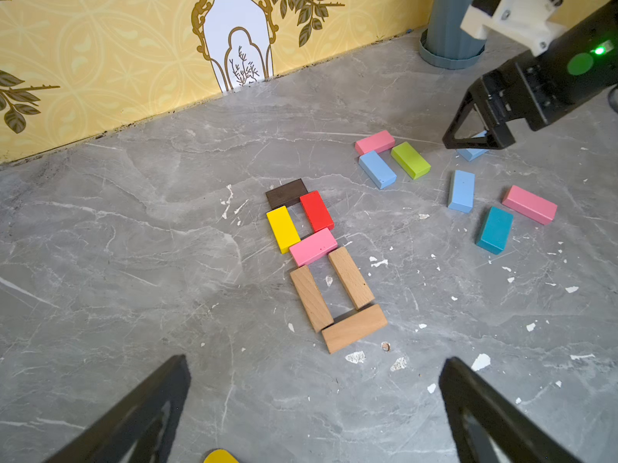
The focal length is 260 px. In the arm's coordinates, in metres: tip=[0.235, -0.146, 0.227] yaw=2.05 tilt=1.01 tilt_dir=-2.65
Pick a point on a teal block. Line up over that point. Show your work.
Teal block: at (494, 229)
Where the gripper would land: (315, 384)
Error right in the picture ≈ 0.241 m
Error up in the picture ≈ 0.164 m
Picture right, in the arm's axes = (cos(yaw), sin(yaw)) = (cos(2.05), sin(2.05)) = (-0.461, 0.887)
Picture up, in the arm's axes = (-sin(yaw), cos(yaw)) = (-0.887, -0.461)
Move = error right × picture right + error up × picture up = 0.241 × (-0.461, 0.887) + 0.164 × (-0.887, -0.461) = (-0.257, 0.138) m
New position = tip + move = (0.235, -0.146) + (-0.257, 0.138) = (-0.022, -0.008) m
Length of the move = √((-0.257)² + 0.138²) = 0.292 m
Lined up before moving (within 0.02 m)? 0.292 ≥ 0.02, so no
